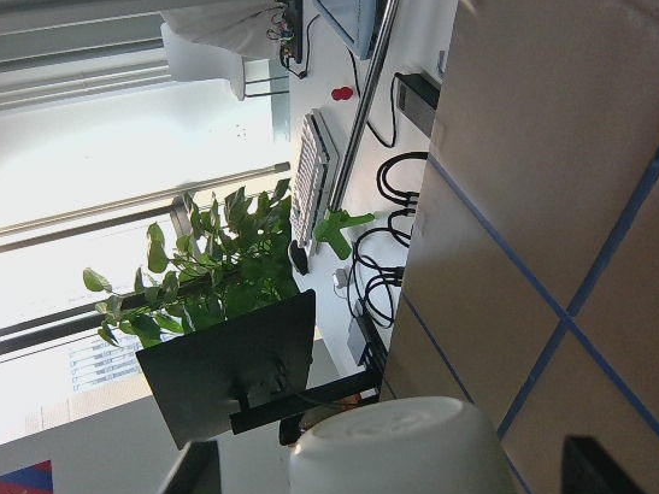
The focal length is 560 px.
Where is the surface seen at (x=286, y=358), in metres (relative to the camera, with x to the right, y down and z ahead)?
(-0.086, 0.222, 1.116)

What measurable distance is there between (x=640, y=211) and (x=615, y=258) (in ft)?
0.148

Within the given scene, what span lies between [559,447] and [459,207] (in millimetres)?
253

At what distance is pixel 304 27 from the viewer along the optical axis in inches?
42.70

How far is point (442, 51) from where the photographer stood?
2.189 feet

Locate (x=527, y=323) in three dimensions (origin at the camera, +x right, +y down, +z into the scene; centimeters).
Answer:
(18.7, 7.2, 52.4)

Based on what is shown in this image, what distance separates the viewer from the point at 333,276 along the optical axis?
1.339 m

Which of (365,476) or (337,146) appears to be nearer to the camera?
(365,476)

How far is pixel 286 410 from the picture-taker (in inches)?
44.97

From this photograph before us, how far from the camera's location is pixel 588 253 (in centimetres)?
42.4

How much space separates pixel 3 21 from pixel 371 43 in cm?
54.6

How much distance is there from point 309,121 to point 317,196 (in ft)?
0.547

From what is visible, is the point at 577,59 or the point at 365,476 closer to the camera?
the point at 365,476

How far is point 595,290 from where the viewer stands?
1.402 feet

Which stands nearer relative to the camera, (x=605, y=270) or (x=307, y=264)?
(x=605, y=270)

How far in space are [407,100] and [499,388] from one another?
0.372 meters

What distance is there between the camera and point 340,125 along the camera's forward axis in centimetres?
104.1

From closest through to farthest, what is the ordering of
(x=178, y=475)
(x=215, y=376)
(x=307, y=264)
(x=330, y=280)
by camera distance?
(x=178, y=475), (x=215, y=376), (x=330, y=280), (x=307, y=264)

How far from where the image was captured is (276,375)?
3.765 feet

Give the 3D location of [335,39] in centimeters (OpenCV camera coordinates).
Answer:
(1.0, -35.3, 95.3)

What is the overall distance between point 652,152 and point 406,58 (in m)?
0.456

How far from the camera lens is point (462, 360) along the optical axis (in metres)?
0.671

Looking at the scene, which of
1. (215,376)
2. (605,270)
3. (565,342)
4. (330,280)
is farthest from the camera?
(330,280)
